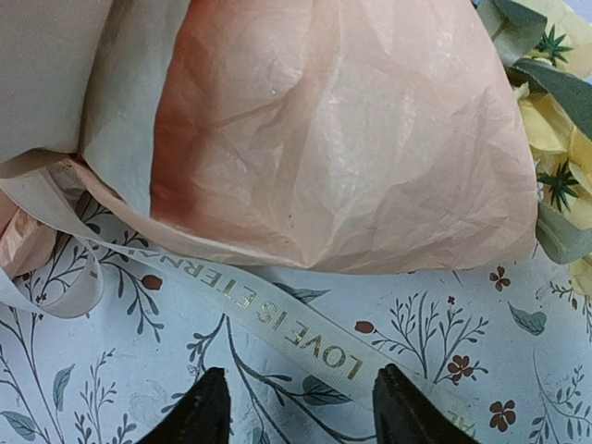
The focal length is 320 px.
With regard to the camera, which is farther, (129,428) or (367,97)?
(129,428)

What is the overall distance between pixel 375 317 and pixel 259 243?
7.0 cm

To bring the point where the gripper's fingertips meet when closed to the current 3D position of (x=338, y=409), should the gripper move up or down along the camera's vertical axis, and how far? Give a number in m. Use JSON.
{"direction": "down", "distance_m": 0.026}

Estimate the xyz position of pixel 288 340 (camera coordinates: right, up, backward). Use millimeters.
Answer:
(-4, -51, -127)

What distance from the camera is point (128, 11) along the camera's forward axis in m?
0.069

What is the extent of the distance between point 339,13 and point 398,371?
105mm

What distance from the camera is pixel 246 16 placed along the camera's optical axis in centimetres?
8.3

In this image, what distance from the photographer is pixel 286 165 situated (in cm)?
8.7

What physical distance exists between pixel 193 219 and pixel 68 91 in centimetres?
6.1

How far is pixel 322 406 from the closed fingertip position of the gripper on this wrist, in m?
0.034

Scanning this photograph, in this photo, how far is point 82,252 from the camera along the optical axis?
0.476 feet

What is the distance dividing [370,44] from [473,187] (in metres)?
0.048

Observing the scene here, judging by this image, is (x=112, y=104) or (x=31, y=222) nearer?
(x=112, y=104)

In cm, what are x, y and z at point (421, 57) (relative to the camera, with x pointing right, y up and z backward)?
(3.2, 4.2, -6.9)

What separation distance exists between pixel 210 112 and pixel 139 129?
2.5 cm

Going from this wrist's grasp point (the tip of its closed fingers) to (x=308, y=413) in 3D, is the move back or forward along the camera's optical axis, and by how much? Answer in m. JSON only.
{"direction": "forward", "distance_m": 0.020}

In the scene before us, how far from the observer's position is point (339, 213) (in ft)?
0.262

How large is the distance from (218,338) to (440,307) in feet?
0.330

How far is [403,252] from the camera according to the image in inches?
3.42

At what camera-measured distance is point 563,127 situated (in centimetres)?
7.5

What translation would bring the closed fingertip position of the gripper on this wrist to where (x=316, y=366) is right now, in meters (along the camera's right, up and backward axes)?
(0.007, -0.009, -0.029)

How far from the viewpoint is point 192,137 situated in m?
0.102

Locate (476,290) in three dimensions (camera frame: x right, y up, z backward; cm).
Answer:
(8.7, -3.4, -13.3)

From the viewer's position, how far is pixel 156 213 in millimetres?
98
